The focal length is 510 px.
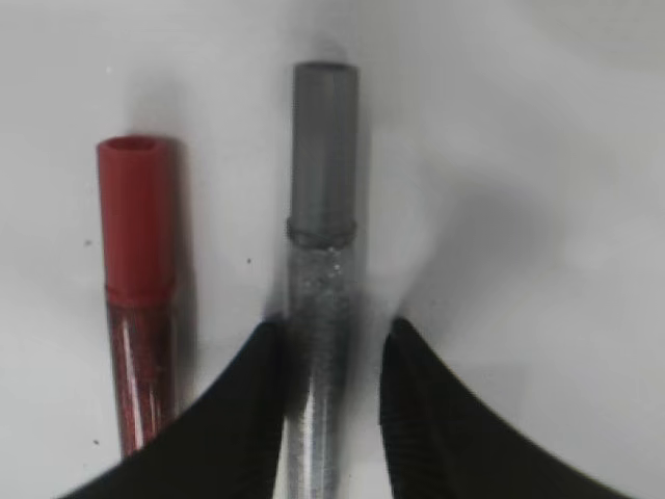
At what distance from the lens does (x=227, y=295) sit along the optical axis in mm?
120

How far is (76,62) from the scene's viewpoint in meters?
0.099

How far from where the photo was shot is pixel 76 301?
12.2cm

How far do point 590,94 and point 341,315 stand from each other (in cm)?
6.6

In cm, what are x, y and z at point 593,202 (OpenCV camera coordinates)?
(5.3, -0.6, 10.6)

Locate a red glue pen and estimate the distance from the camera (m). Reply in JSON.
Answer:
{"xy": [136, 230], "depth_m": 0.099}

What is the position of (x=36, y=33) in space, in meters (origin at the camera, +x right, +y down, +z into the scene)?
(-0.056, -0.037, 0.097)

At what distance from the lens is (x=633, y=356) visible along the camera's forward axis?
0.398 ft

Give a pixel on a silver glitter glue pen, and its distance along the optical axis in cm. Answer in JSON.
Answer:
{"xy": [324, 156], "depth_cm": 9.6}

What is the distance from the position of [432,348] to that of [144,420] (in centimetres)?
6.8

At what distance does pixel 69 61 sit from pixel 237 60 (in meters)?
0.033

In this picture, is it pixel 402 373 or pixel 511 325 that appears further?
pixel 511 325

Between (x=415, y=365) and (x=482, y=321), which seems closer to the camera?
(x=415, y=365)

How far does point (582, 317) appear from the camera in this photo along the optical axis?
0.118 metres

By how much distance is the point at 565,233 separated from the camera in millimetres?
109

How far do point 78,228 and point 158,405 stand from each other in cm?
4.4

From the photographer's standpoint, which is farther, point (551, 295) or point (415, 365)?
point (551, 295)

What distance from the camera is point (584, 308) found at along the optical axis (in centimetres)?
11.7

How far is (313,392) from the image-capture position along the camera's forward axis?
0.116m
